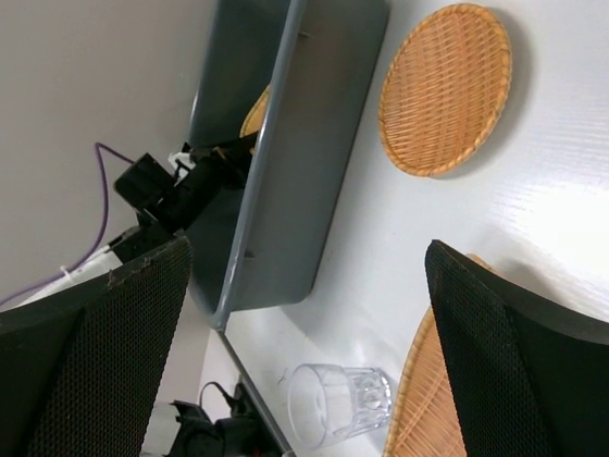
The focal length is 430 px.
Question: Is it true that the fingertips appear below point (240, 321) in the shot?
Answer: no

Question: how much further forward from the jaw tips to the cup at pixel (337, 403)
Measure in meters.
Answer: 0.03 m

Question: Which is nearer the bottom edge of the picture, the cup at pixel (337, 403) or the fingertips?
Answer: the cup at pixel (337, 403)

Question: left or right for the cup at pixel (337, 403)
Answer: right

